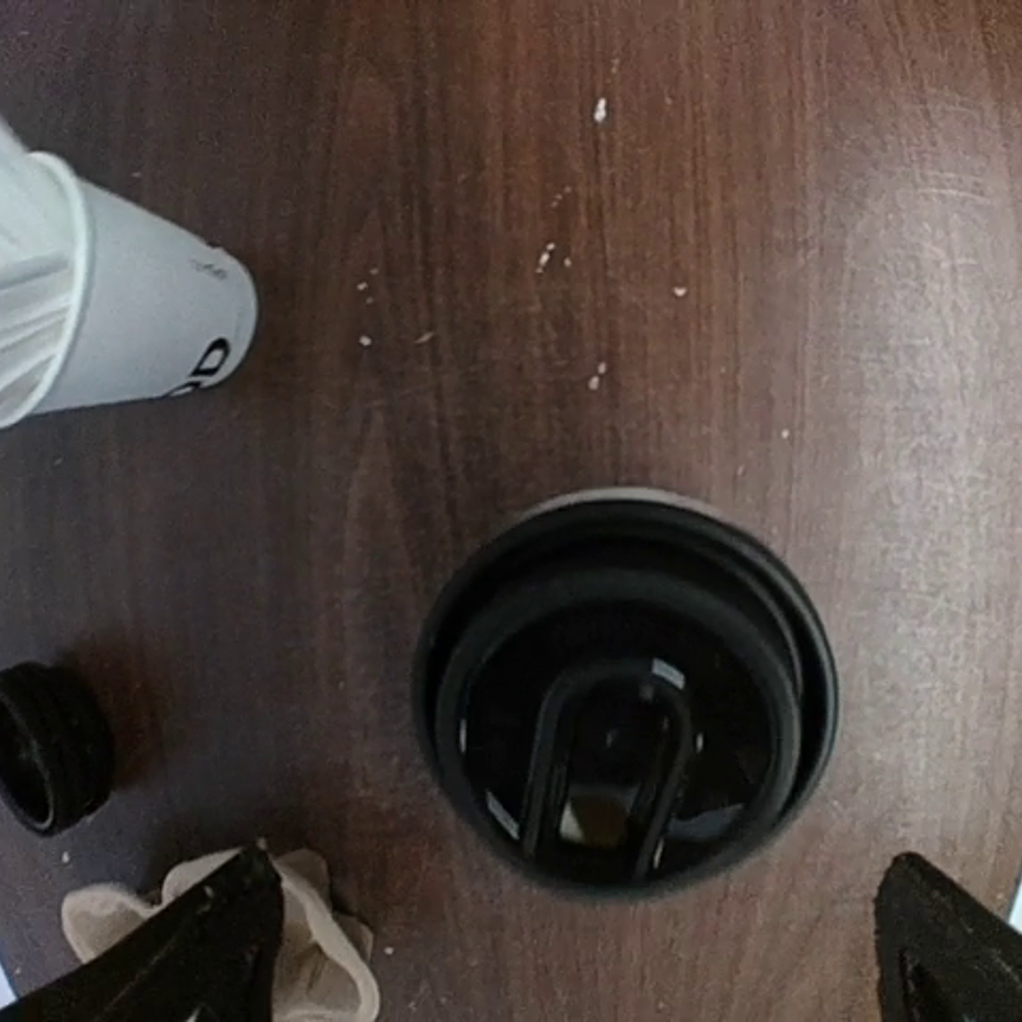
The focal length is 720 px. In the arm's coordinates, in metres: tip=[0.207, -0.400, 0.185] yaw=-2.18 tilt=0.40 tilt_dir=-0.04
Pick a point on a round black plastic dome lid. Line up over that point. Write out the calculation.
Round black plastic dome lid: at (627, 682)
Spot straight below the gripper: (628, 784)
Offset right in the image ≈ -0.001 m
Offset up in the image ≈ 0.022 m
Image right, in the arm's axes = (cos(yaw), sin(yaw)) = (cos(-2.18), sin(-2.18)) = (-0.572, -0.820)
Image up, in the arm's axes = (-sin(yaw), cos(yaw)) = (0.820, -0.572)
Move = offset right · image right + offset up · image up = -0.001 · (-0.572, -0.820) + 0.022 · (0.820, -0.572) = (0.019, -0.012) m
Target = tip + move = (0.207, -0.400) + (0.019, -0.012) = (0.226, -0.412) m
Distance to move = √(0.019² + (-0.012)²) = 0.022 m
Lined up already (within 0.02 m)? 0.022 ≥ 0.02, so no
